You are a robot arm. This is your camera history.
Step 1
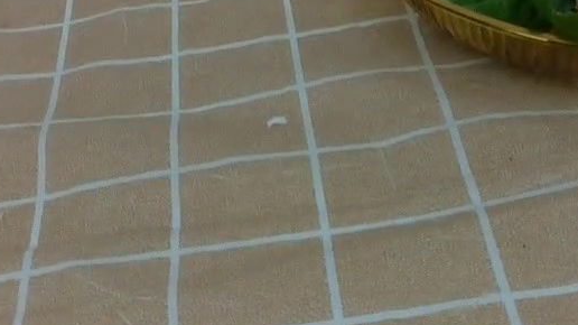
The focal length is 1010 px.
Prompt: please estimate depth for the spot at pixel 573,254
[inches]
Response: 11.7 inches.

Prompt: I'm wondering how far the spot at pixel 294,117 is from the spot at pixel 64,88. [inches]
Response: 3.9 inches.

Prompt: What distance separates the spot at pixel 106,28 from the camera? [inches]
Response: 17.1 inches.

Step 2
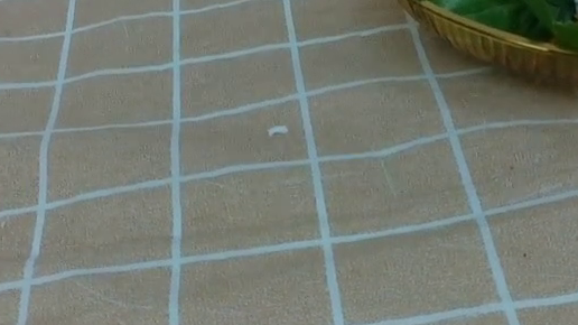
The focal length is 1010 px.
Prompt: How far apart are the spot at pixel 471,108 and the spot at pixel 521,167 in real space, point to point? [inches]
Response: 1.4 inches.

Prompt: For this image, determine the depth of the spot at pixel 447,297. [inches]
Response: 11.5 inches.

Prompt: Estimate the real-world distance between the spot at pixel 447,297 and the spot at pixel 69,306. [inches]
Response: 4.6 inches.

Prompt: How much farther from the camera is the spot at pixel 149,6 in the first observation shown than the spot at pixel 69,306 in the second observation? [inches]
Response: 5.2 inches.

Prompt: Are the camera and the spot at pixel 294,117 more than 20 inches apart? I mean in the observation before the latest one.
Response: Nope.

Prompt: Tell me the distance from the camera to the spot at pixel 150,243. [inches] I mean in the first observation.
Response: 12.8 inches.

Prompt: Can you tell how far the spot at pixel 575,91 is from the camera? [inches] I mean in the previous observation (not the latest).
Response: 13.9 inches.

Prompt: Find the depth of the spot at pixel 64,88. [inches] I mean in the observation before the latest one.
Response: 15.8 inches.

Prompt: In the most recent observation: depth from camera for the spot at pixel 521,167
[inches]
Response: 13.1 inches.

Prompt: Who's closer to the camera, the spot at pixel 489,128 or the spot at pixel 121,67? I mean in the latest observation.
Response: The spot at pixel 489,128.

